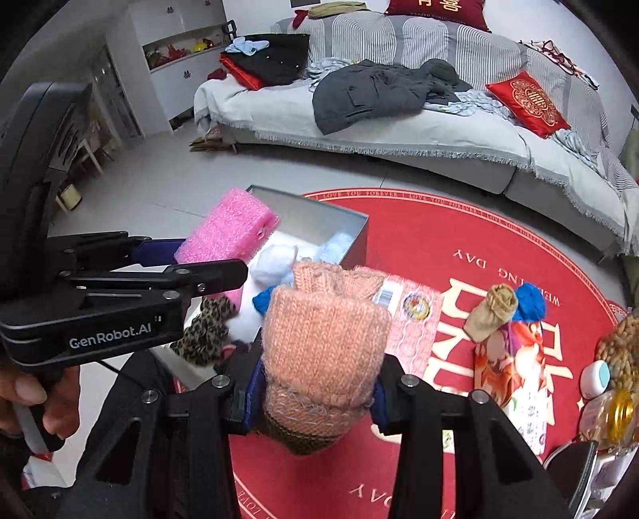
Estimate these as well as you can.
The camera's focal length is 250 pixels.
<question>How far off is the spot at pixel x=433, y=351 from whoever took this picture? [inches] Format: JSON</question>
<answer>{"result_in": 11.2}</answer>
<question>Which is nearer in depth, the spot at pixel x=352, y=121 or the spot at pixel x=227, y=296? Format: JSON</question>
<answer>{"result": "spot at pixel x=227, y=296"}</answer>
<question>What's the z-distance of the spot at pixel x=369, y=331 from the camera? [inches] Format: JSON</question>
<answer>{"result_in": 2.8}</answer>
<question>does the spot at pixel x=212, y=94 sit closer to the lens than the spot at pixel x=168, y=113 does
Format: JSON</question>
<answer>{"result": true}</answer>
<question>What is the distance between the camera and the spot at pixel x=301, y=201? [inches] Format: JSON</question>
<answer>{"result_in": 13.4}</answer>
